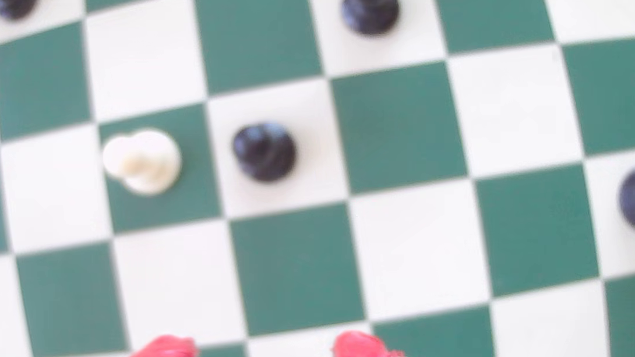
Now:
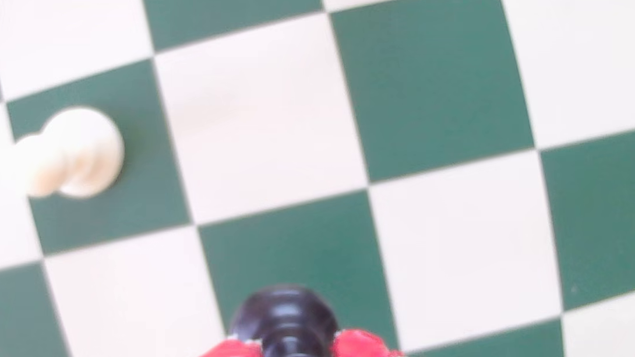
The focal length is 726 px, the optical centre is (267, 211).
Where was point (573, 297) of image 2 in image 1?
[499, 288]
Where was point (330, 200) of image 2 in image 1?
[321, 208]
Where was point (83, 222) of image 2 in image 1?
[146, 212]
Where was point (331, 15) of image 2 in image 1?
[329, 80]
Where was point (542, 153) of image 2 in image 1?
[475, 181]
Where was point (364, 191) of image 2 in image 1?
[345, 202]
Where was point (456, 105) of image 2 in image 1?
[413, 144]
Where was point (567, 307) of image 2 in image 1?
[494, 295]
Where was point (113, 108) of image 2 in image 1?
[175, 134]
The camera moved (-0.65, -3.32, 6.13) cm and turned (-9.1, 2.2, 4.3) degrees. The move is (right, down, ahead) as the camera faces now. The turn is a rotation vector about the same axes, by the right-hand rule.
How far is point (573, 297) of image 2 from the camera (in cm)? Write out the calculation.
Match in image 1: (499, 288)
Lens distortion: too large to triangulate
Depth ≈ 14.4 cm
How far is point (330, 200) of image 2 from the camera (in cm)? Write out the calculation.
Match in image 1: (321, 208)
Lens distortion: small
Without the rotation = (321, 208) rotated by (9.1, -2.2, -4.3) degrees = (289, 89)
Parallax in y = 89 - 200 = -111 px
Pixels from centre = 89 - 211 = -122 px
Depth = (focal length × move down - pixels from centre × move ahead) / parallax = (726 × (-3.32) - (-122) × 6.13) / (-111) = (-2410.32 - (-747.86)) / (-111) = -1662.46 / (-111) = 15.0 cm
